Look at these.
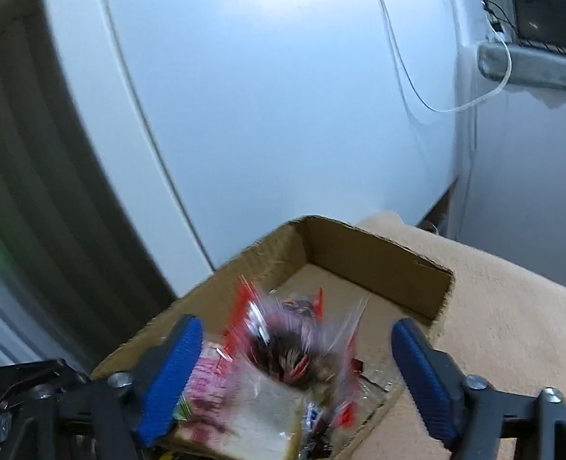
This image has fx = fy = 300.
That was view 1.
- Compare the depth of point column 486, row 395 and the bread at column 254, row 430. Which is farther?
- The bread at column 254, row 430
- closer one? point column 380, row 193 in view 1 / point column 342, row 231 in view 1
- Point column 342, row 231 in view 1
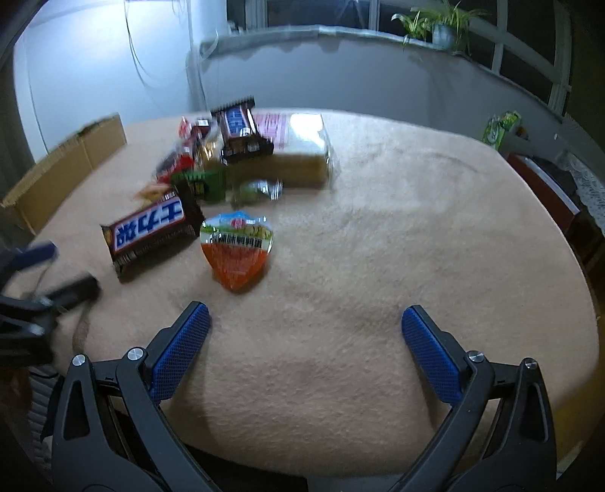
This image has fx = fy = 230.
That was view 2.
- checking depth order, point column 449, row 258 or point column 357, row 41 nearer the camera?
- Point column 449, row 258
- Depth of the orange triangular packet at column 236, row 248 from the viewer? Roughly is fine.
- 12 cm
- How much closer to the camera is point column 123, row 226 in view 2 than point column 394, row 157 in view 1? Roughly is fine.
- 29 cm
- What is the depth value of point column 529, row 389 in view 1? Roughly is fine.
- 14 cm
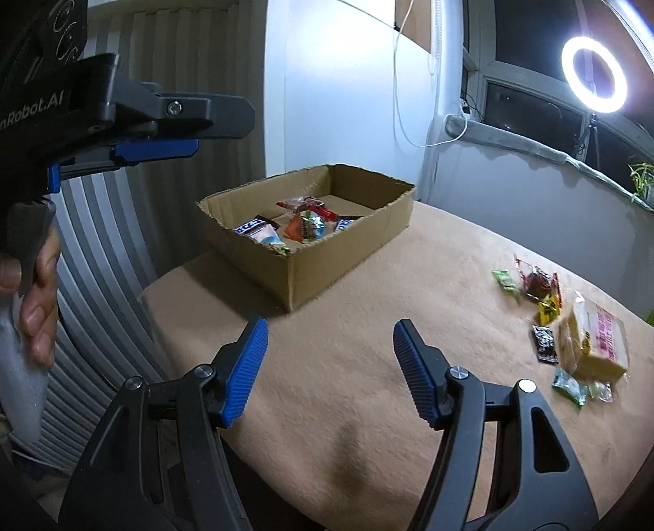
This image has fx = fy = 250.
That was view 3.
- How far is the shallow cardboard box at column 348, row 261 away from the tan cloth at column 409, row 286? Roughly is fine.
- 7 cm
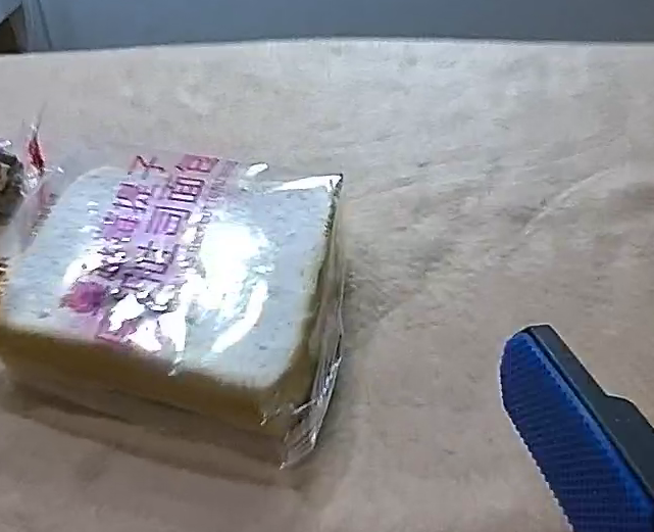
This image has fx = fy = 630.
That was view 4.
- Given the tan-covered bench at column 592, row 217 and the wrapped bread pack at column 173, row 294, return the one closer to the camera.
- The wrapped bread pack
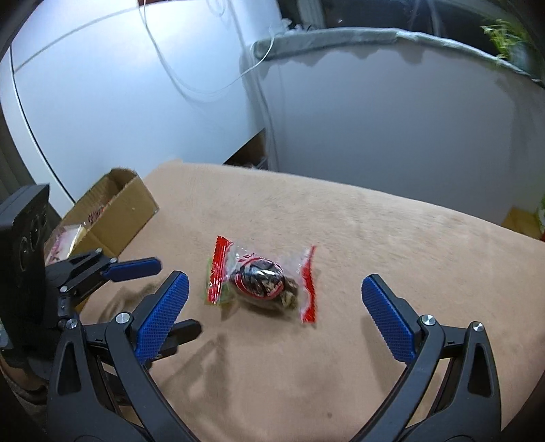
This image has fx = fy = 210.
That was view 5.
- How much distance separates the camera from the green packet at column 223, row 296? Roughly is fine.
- 16 cm
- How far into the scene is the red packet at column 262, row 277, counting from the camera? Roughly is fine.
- 14 cm
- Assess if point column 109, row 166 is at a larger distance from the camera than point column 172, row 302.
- Yes
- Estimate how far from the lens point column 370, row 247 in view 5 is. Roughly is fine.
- 17 cm
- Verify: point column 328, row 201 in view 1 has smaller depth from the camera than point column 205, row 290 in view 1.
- No
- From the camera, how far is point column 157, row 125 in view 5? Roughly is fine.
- 39 cm
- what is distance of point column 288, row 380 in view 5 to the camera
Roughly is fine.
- 11 cm
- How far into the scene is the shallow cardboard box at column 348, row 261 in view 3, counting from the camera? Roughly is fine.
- 25 cm
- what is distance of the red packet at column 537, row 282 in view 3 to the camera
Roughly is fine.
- 22 cm
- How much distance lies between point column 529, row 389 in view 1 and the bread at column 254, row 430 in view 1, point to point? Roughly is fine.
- 20 cm
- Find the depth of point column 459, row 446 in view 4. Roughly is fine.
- 17 cm
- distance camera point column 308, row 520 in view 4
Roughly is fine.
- 16 cm
